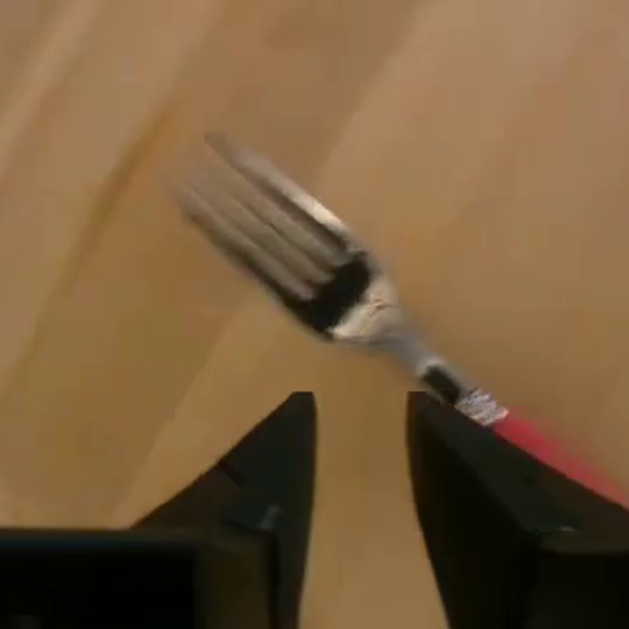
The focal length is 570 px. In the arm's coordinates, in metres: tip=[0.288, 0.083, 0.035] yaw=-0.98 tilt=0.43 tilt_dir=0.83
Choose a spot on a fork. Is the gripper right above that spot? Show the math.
Fork: pixel (322, 262)
Spot straight below the gripper: (348, 399)
Offset right in the image ~ -0.007 m
Offset up in the image ~ 0.040 m
Image right, in the arm's axes = (cos(yaw), sin(yaw)) = (cos(-0.98), sin(-0.98)) = (0.557, -0.830)
Image up, in the arm's axes = (-sin(yaw), cos(yaw)) = (0.830, 0.557)
Move = offset right * image right + offset up * image up = -0.007 * (0.557, -0.830) + 0.040 * (0.830, 0.557) = (0.029, 0.028) m
Target = tip + move = (0.288, 0.083) + (0.029, 0.028) = (0.317, 0.111) m
Distance to move = sqrt(0.029**2 + 0.028**2) = 0.040 m
Lined up (within 0.02 m)? 0.040 >= 0.02, so no
